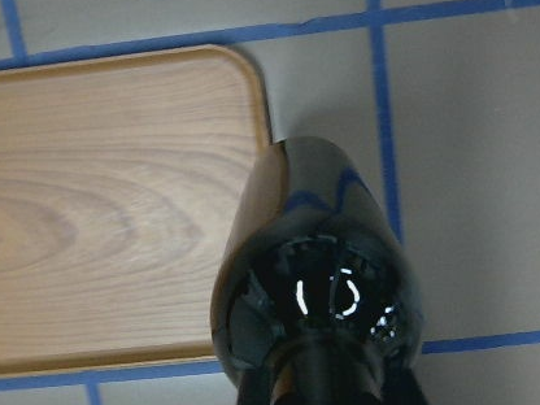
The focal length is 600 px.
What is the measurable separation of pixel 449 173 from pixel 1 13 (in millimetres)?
319

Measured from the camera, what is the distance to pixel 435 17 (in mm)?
384

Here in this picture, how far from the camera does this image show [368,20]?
1.267ft

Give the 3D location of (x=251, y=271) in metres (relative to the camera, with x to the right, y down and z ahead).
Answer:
(-0.006, 0.022, 0.195)

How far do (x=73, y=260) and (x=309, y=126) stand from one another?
196mm

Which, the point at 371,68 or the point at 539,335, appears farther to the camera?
the point at 539,335

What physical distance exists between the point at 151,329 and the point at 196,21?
22.5cm

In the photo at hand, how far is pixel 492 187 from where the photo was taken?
41.2 centimetres

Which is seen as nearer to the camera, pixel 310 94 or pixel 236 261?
pixel 236 261

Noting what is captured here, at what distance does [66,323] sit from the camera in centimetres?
45.3

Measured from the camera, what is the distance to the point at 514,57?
38.9 centimetres

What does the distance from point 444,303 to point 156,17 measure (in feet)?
0.93

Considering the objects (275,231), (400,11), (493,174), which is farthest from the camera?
(493,174)

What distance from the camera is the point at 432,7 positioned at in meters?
0.38

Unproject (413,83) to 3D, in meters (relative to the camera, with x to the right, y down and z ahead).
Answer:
(0.095, -0.079, 0.396)

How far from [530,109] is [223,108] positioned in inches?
8.08

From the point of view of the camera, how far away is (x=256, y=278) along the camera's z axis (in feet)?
0.63

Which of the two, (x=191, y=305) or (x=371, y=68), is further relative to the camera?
(x=191, y=305)

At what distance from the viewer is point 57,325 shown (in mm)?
454

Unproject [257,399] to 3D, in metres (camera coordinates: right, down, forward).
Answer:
(-0.003, 0.046, 0.143)

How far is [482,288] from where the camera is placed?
432mm

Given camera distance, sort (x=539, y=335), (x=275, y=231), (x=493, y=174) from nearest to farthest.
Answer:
1. (x=275, y=231)
2. (x=493, y=174)
3. (x=539, y=335)

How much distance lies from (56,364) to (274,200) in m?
0.30
